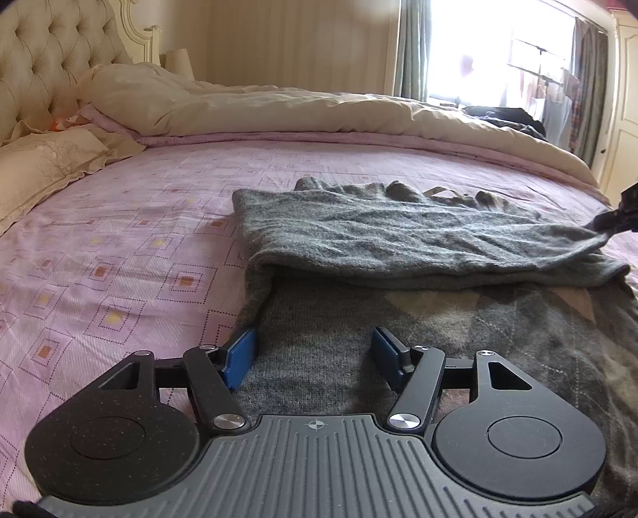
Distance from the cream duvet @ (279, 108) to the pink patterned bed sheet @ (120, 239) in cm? 49.2 cm
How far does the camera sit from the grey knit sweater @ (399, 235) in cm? 20.6 cm
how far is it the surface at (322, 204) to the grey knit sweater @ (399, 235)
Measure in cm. 7.2 cm
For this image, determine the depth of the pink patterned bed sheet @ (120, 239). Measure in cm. 22.4 cm
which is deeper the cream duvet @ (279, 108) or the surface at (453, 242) the cream duvet @ (279, 108)
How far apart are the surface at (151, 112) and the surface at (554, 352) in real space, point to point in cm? 80.5 cm
